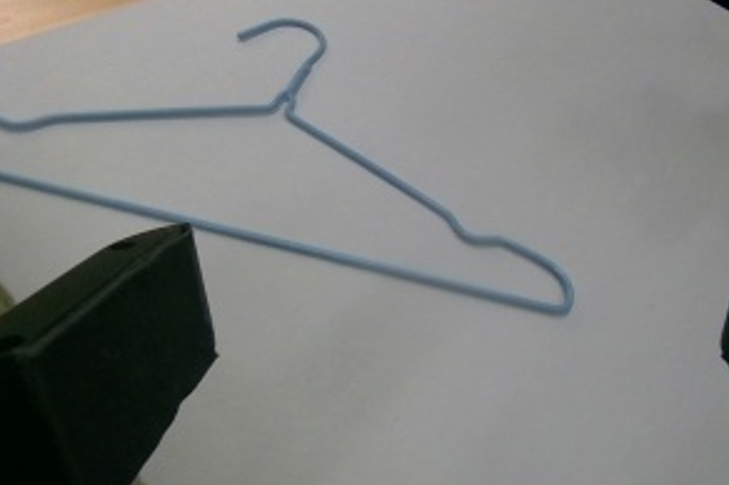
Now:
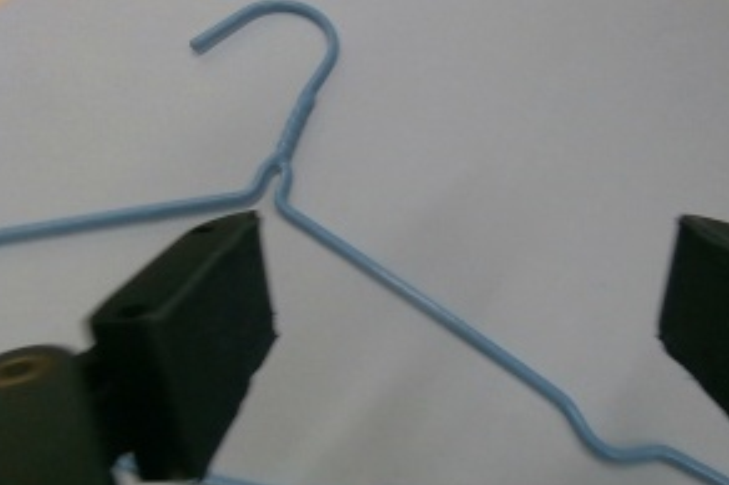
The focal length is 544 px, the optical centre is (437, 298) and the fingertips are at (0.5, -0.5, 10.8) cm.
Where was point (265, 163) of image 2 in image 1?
[280, 94]
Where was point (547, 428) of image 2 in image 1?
[437, 225]
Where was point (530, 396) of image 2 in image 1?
[427, 211]
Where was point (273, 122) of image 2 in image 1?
[285, 75]
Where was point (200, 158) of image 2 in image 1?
[241, 89]
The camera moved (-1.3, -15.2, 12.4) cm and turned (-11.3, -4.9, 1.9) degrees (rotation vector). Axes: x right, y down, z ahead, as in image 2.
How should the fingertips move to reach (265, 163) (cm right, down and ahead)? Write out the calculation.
Same point in image 1: (280, 94)
Lens distortion: small
With the camera's turn undone = (280, 94) rotated by (11.3, 4.9, -1.9) degrees = (307, -28)
Shift in y = -28 − 163 = -191 px
Pixels from centre = -28 − 298 = -326 px
Depth = (focal length × move down − pixels from centre × move ahead) ÷ shift = (544 × (-15.2) − (-326) × 12.4) ÷ (-191) = (-8268.8 − (-4042.4)) ÷ (-191) = -4226.4 ÷ (-191) = 22.1 cm
Right of the camera = (x − centre x) × depth ÷ focal length = (265 − 437) × 22.1 ÷ 544 = -7.0 cm
Down from the camera = (y − centre y) × depth ÷ focal length = (163 − 298) × 22.1 ÷ 544 = -5.5 cm
From the fingertips = (right, down, depth) − fingertips = (-7.0, -5.5, 22.1) − (0.5, -0.5, 10.8) = (-7.5, -5.0, 11.3) cm
Between the fingers? no
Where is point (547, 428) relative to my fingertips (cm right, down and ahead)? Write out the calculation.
Same point in image 1: (437, 225)
Lens distortion: small
With the camera's turn undone = (437, 225) rotated by (11.3, 4.9, -1.9) degrees = (481, 110)
Shift in y = 110 − 428 = -318 px
Pixels from centre = 110 − 298 = -188 px
Depth = (focal length × move down − pixels from centre × move ahead) ÷ shift = (544 × (-15.2) − (-188) × 12.4) ÷ (-318) = (-8268.8 − (-2331.2)) ÷ (-318) = -5937.6 ÷ (-318) = 18.7 cm
Right of the camera = (x − centre x) × depth ÷ focal length = (547 − 437) × 18.7 ÷ 544 = 3.8 cm
Down from the camera = (y − centre y) × depth ÷ focal length = (428 − 298) × 18.7 ÷ 544 = 4.5 cm
From the fingertips = (right, down, depth) − fingertips = (3.8, 4.5, 18.7) − (0.5, -0.5, 10.8) = (3.3, 5.0, 7.9) cm
Between the fingers? no
